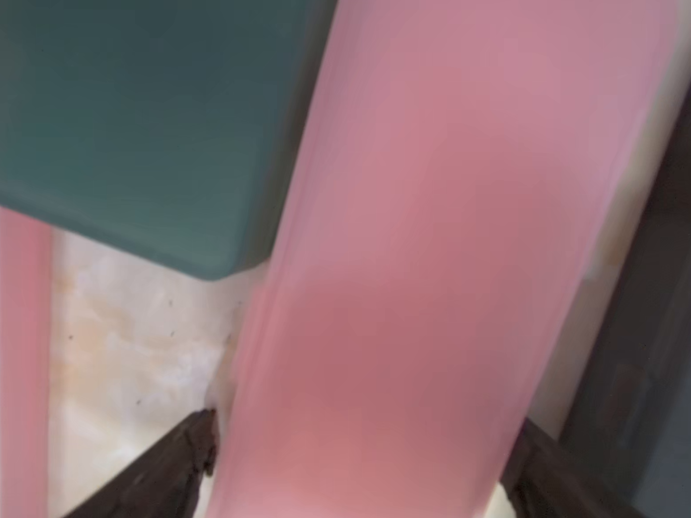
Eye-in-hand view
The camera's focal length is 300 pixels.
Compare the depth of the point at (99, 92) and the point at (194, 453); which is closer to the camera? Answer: The point at (99, 92).
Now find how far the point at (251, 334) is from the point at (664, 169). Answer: 12.8 cm.
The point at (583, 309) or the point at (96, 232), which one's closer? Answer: The point at (96, 232).
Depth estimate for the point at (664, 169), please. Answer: 8.2 cm.
